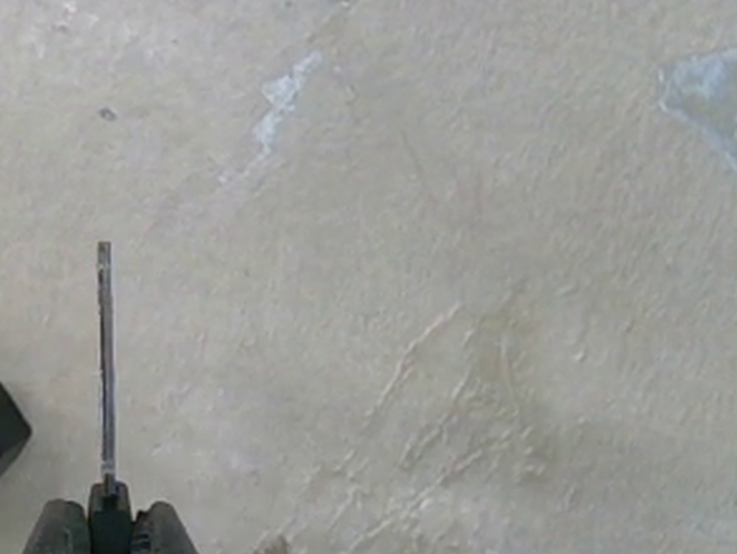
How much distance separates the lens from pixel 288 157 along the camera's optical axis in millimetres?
215

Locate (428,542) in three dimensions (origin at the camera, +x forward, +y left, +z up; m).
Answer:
(0.221, -0.012, -0.053)

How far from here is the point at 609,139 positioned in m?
0.204

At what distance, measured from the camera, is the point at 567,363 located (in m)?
0.211

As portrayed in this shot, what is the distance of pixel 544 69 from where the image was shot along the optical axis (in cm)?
20.4

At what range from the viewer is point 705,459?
20.9 cm

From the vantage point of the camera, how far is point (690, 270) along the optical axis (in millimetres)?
205

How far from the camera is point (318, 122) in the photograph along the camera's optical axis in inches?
8.39

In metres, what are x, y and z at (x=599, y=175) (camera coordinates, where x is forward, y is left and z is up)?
(0.205, -0.038, 0.017)

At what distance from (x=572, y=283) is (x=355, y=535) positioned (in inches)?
2.55

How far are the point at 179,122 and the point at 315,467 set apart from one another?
0.074 meters

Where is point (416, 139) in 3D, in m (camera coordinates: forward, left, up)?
(0.210, -0.008, 0.024)

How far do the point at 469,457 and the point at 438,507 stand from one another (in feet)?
0.040

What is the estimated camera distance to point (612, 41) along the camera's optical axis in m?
0.202

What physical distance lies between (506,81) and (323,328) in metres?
0.056

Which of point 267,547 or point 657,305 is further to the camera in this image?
point 267,547

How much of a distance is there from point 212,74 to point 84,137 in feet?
0.098

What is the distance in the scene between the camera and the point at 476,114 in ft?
0.681

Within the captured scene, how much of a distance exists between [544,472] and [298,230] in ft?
0.214
